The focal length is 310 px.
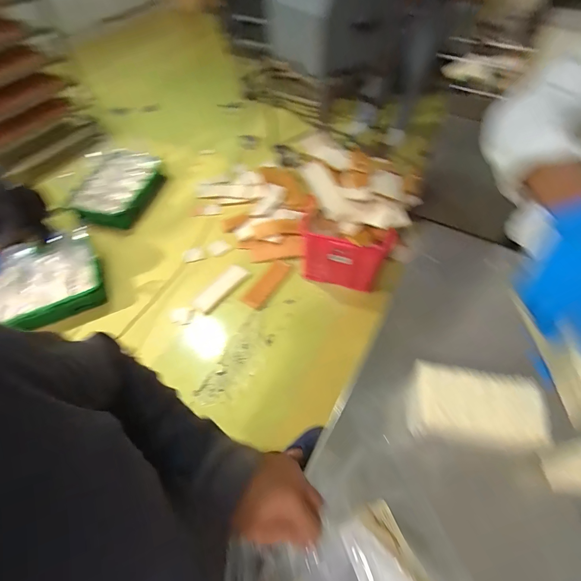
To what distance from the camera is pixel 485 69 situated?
0.959 meters

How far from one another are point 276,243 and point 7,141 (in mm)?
1737

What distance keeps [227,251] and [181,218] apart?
1.376 ft

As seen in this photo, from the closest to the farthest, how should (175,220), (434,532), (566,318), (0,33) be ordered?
(566,318)
(434,532)
(0,33)
(175,220)

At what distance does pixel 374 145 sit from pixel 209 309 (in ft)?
5.197

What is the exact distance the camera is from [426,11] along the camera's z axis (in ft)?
5.223

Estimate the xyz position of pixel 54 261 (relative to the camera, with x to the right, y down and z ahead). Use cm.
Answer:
(-127.4, -15.5, 166.9)

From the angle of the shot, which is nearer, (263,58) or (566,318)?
(566,318)

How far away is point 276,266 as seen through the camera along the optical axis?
73.73 inches

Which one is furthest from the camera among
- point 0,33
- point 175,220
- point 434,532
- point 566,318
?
point 175,220

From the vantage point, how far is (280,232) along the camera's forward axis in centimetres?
196.6

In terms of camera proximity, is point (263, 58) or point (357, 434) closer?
point (357, 434)

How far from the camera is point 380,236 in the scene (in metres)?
1.495

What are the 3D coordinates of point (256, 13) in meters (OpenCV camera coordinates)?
(-0.195, -1.573, 1.756)

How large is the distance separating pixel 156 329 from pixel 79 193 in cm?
114.5

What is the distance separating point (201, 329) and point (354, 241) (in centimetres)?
92.6

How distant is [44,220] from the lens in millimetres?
1906

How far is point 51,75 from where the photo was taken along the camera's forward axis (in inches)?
68.61

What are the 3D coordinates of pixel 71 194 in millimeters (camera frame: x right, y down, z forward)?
(-1443, -634, 2040)

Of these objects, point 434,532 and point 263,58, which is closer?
point 434,532

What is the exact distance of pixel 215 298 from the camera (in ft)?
5.909

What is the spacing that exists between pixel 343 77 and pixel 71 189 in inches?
74.97

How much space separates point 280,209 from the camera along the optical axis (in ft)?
6.637
